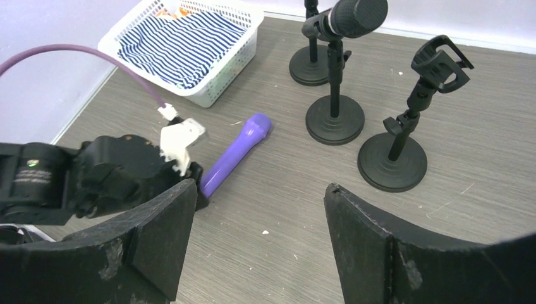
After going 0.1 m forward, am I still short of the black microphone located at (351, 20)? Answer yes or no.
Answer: yes
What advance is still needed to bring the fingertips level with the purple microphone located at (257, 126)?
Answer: 0.291 m
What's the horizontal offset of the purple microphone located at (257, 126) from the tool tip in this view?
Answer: left by 0.009 m
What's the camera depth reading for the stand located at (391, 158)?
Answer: 0.455 m
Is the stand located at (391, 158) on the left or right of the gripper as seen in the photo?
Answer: right
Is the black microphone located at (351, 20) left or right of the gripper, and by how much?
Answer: right by 0.090 m
